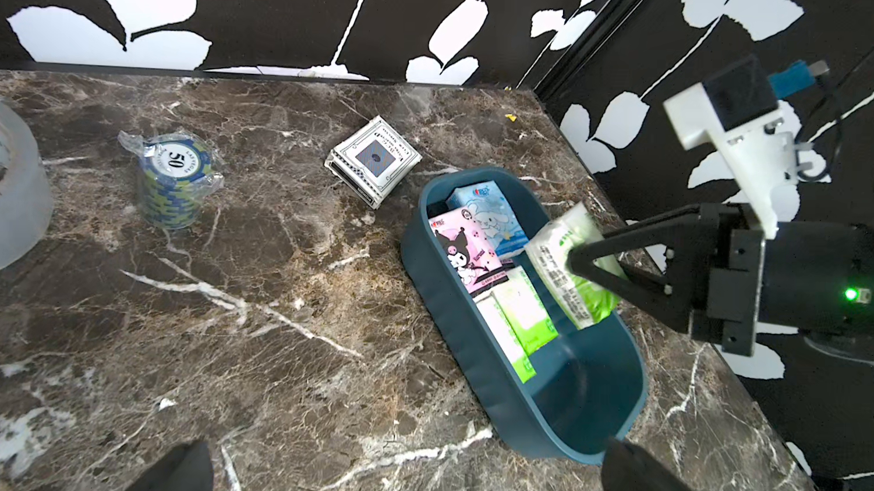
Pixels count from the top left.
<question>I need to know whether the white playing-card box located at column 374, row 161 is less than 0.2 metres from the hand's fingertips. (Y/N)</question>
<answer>N.</answer>
